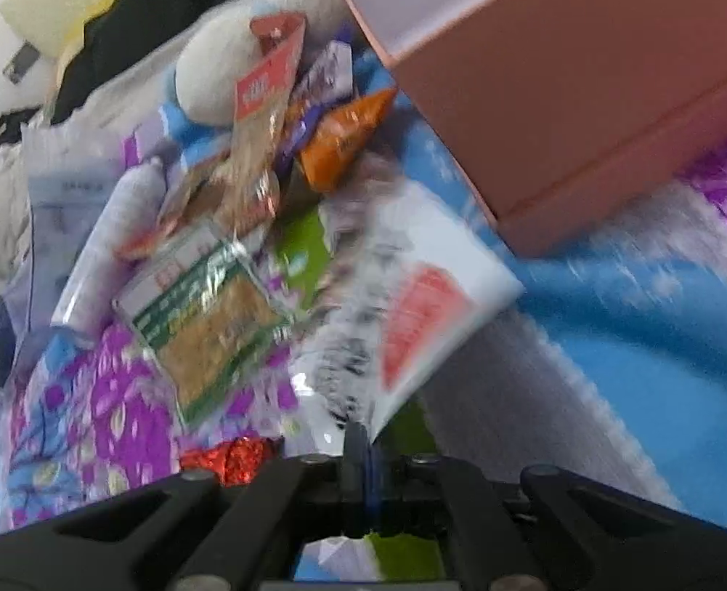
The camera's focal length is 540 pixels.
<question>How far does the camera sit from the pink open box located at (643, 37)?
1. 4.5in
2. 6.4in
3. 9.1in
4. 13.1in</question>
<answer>2</answer>
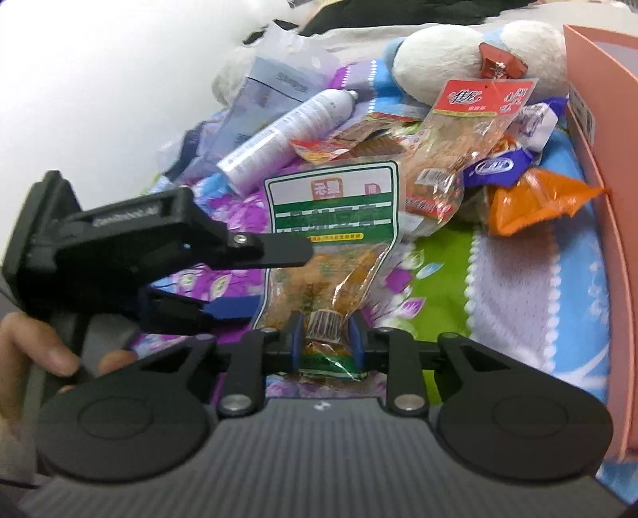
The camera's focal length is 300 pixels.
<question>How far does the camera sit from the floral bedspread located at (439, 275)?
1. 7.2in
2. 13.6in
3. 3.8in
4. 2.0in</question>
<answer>1</answer>
